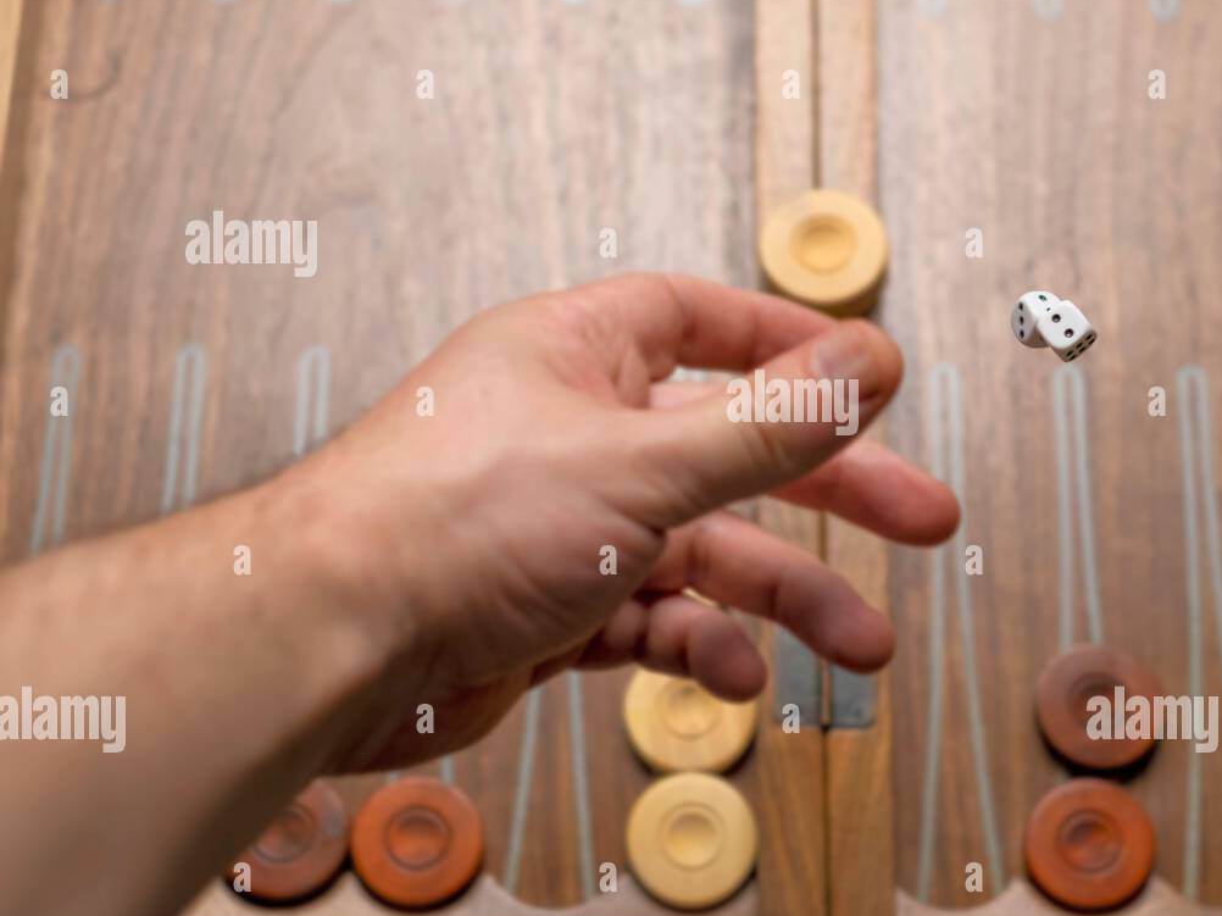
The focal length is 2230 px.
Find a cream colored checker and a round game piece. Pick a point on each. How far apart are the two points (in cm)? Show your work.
Cream colored checker: pixel (692, 840), depth ≈ 50.1 cm
Round game piece: pixel (686, 725), depth ≈ 50.4 cm
Offset across the image ≈ 2.6 cm
Depth offset = 50.4 - 50.1 = 0.3 cm
Total distance = √(offset across the image² + depth offset²) = √(2.6² + 0.3²) = 2.6 cm
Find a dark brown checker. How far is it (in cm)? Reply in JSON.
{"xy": [296, 848], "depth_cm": 49.8}
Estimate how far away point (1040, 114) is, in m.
0.543
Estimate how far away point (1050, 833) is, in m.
0.498
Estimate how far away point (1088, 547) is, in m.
0.518
